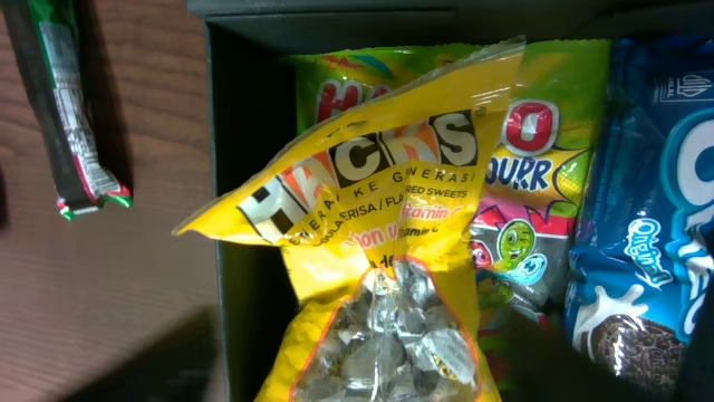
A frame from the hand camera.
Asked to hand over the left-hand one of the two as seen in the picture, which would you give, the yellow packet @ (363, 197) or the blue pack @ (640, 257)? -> The yellow packet.
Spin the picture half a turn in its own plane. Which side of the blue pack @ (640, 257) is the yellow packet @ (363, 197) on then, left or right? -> Right.
